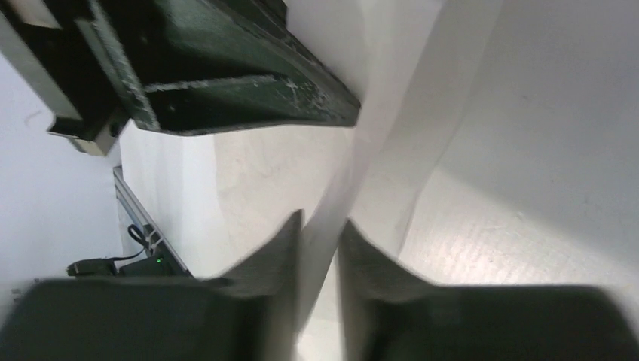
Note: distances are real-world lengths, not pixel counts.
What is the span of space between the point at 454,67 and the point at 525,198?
0.215 ft

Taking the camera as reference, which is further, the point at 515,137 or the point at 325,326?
the point at 325,326

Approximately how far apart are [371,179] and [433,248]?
2.05 inches

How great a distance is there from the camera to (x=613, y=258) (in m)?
0.120

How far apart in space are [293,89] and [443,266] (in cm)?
12.0

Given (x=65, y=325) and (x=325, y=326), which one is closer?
(x=65, y=325)

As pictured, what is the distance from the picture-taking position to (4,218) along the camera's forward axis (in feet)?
1.962

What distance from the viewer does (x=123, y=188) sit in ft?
2.164

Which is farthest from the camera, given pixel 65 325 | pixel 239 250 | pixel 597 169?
pixel 239 250

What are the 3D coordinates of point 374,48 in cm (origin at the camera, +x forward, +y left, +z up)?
(17.4, -2.8, 7.1)

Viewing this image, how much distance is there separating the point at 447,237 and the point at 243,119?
0.380 ft

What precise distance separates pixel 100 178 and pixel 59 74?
0.708 m

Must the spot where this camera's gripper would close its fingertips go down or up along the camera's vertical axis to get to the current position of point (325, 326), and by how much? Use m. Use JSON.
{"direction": "down", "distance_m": 0.099}

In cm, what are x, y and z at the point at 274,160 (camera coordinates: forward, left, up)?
(26.1, 3.8, 1.6)

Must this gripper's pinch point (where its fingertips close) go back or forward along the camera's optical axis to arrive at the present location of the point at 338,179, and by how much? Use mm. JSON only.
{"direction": "forward", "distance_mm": 63}

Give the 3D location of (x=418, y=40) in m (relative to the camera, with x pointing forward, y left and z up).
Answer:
(0.155, -0.046, 0.067)

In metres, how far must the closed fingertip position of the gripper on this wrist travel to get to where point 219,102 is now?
0.065

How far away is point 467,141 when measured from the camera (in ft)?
0.491

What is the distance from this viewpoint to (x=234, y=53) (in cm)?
11.5

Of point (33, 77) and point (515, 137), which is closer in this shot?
point (33, 77)

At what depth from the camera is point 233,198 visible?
1.071ft

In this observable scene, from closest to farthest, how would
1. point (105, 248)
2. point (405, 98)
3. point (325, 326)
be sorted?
point (405, 98)
point (325, 326)
point (105, 248)

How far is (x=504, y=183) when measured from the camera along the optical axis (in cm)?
14.2

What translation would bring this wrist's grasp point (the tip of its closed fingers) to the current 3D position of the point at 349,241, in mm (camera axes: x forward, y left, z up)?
(-46, -10, -3)

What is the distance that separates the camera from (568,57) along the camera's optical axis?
0.118 metres

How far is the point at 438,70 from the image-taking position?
0.152 meters

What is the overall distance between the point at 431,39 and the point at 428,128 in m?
0.041
